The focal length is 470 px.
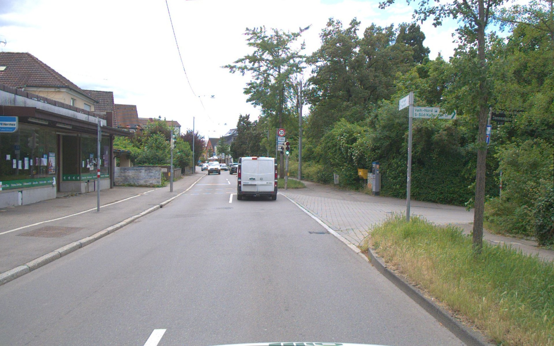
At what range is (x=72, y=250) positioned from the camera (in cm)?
917

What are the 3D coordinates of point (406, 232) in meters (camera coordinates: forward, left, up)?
(8.92, -2.38, -1.14)

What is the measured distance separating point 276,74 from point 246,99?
10.0ft

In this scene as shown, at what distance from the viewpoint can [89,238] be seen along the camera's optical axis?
10.5 meters

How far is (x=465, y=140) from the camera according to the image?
84.4 ft

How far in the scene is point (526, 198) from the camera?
13.1m

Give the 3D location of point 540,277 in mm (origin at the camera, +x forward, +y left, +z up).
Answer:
(4853, -2701, -1067)

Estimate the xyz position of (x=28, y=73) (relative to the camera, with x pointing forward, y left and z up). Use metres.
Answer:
(38.96, 21.12, 7.68)

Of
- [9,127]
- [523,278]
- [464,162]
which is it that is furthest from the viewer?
[464,162]

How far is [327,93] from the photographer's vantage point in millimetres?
37848

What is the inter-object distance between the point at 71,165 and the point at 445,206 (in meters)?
21.4

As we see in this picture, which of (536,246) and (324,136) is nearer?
(536,246)

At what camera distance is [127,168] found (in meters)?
32.0

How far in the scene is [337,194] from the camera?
27061 mm

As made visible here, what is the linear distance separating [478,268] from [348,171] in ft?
79.0

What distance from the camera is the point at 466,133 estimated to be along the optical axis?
982 inches

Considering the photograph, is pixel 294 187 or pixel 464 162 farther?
pixel 294 187

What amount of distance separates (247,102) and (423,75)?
1342 centimetres

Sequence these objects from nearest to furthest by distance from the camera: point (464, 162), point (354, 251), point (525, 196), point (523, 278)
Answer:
point (523, 278)
point (354, 251)
point (525, 196)
point (464, 162)

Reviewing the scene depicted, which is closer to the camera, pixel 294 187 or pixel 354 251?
pixel 354 251

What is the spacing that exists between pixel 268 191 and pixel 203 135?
56077mm

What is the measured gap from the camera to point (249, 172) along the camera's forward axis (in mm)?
20651

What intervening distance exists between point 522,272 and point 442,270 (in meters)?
1.02
